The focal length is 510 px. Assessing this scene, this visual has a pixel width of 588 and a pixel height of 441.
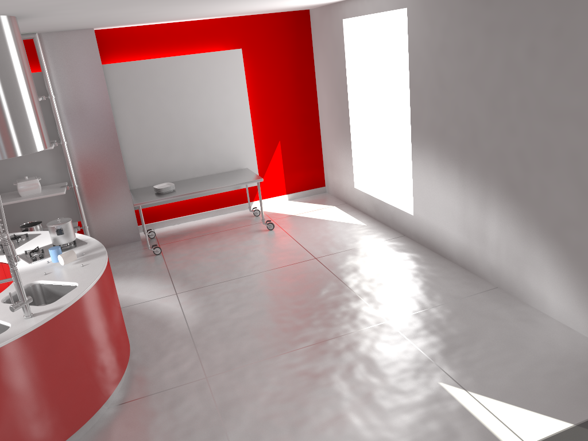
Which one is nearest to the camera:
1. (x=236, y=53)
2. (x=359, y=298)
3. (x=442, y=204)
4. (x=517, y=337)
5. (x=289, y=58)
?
(x=517, y=337)

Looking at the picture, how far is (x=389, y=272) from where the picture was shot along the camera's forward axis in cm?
497

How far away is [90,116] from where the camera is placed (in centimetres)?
600

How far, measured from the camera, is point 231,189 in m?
6.93

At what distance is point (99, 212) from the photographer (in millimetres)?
6334

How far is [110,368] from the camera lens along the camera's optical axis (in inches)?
137

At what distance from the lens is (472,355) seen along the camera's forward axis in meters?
3.60

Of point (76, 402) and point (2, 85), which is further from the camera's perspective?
point (2, 85)

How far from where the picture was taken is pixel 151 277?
216 inches

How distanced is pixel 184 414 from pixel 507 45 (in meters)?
3.47

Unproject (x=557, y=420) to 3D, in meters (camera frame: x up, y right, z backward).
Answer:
(-1.16, 1.52, -2.94)

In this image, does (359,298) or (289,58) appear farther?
(289,58)

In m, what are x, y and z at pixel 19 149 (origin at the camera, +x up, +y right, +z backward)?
(0.52, -1.98, -3.68)

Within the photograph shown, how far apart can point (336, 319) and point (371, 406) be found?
1.10 metres

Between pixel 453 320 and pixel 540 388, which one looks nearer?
pixel 540 388

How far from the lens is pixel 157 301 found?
4.92m

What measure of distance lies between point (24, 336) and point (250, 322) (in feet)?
6.32

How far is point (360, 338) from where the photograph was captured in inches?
156

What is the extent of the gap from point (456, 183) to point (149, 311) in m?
3.09

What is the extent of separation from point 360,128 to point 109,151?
3.14 metres

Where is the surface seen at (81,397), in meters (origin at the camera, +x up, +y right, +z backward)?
(-1.10, -1.33, -3.18)

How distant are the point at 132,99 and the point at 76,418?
4094mm

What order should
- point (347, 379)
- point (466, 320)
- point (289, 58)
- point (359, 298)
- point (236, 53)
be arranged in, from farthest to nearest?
1. point (289, 58)
2. point (236, 53)
3. point (359, 298)
4. point (466, 320)
5. point (347, 379)
